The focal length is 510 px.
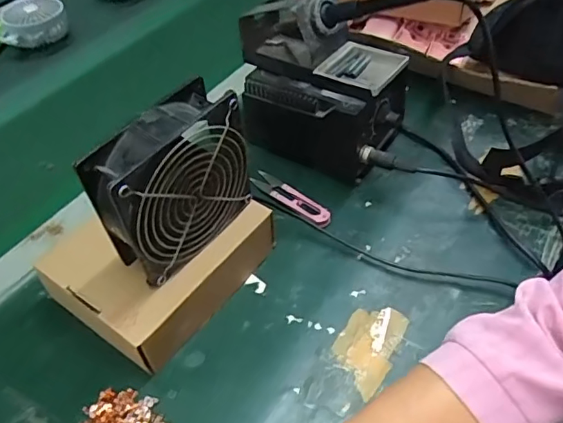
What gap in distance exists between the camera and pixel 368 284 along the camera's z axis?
462mm

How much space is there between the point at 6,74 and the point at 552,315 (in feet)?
2.552

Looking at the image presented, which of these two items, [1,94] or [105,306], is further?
[1,94]

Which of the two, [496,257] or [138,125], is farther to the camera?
[496,257]

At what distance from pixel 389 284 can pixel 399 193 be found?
113 mm

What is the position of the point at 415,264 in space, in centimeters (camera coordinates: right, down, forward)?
(12.3, 4.8, 47.2)

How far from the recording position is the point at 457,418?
0.955 feet

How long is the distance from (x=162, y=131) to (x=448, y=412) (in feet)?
0.822

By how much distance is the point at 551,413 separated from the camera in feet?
0.958

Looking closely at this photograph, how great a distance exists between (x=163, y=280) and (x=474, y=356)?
0.767ft

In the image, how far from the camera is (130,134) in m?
0.348

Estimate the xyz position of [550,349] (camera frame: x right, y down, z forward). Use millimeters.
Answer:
(156, 80, 298)

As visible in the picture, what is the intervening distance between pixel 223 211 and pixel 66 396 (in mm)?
190

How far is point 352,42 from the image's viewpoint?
0.521 metres

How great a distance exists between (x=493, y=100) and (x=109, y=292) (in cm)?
50.4

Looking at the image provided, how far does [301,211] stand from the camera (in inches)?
20.17

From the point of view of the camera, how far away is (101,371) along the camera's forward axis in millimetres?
413

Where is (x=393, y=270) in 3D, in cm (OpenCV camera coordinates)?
(10.3, 5.4, 47.2)

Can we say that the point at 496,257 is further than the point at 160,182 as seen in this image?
Yes

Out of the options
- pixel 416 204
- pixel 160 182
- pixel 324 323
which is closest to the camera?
pixel 160 182

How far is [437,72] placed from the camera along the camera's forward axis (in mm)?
647

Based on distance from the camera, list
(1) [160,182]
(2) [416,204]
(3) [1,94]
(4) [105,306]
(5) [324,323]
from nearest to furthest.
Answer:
(1) [160,182] → (4) [105,306] → (5) [324,323] → (2) [416,204] → (3) [1,94]

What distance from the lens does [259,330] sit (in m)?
0.435
